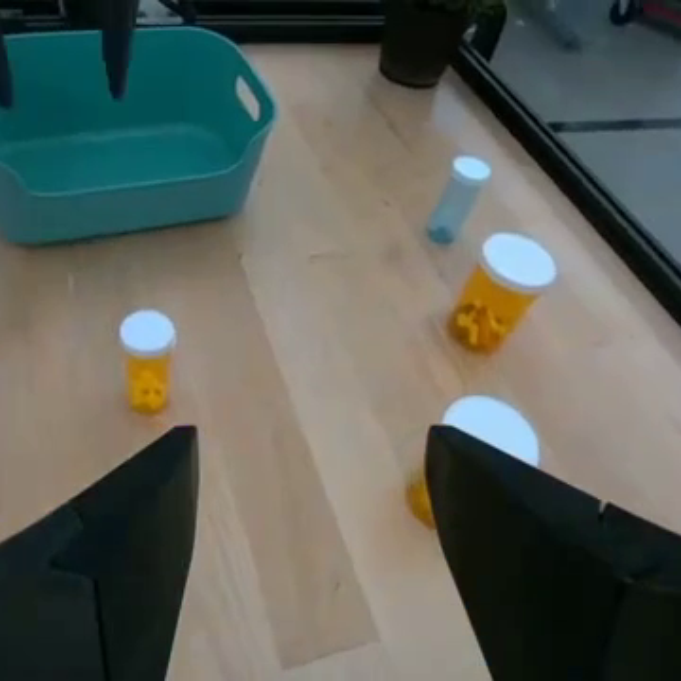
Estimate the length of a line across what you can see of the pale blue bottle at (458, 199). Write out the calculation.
True span ≈ 6.4 cm
Opposite edges: (441, 243), (475, 158)
Apparent span = √((475 - 441)² + (243 - 158)²) = 92 px
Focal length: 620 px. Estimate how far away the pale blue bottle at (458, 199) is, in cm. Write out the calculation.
Depth = focal length · true span / apparent span = 620 · 6.4 / 92 = 43.1 cm
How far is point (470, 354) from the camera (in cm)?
39.6
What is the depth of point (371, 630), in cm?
28.2
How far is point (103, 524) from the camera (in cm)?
6.8
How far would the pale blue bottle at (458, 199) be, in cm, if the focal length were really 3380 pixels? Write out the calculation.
Depth = focal length · true span / apparent span = 3380 · 6.4 / 92 = 235.1 cm
